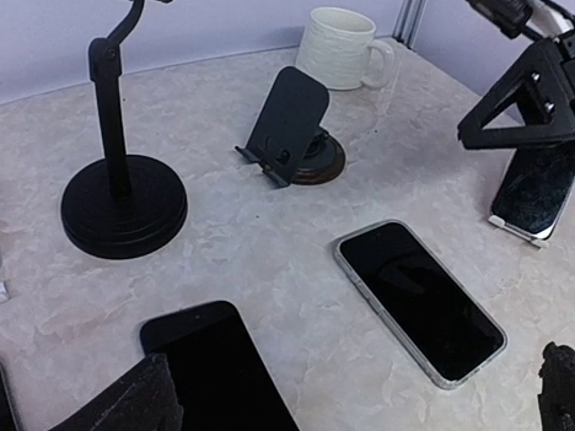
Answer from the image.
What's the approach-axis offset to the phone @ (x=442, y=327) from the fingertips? around 0.16 meters
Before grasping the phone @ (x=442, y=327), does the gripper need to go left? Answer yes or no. no
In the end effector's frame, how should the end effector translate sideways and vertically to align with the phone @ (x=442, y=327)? right 0.07 meters; down 0.16 meters
